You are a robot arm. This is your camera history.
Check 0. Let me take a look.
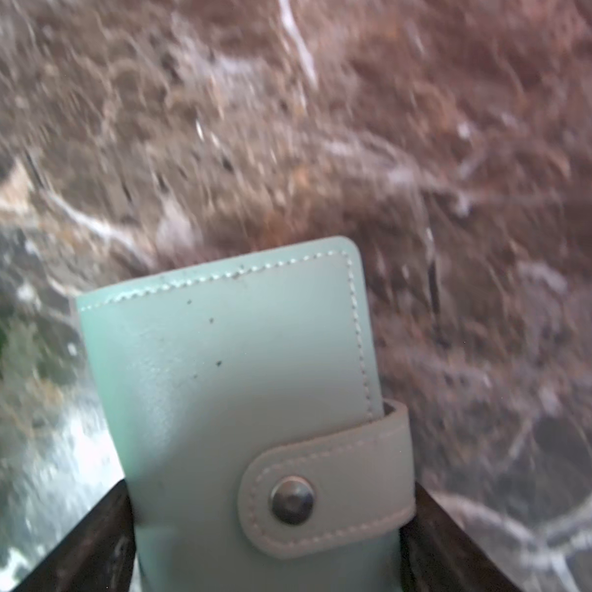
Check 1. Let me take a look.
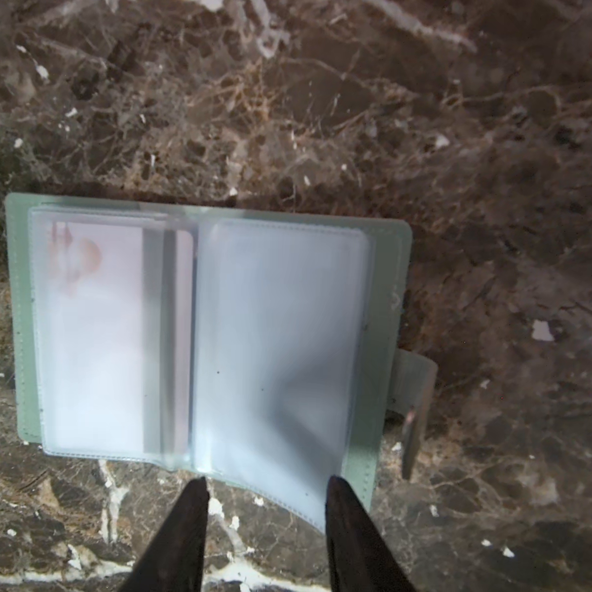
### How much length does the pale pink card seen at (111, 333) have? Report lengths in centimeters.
8.5

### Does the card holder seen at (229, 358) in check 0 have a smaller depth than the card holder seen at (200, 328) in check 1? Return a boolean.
true

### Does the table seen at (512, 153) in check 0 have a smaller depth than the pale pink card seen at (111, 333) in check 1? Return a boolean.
true

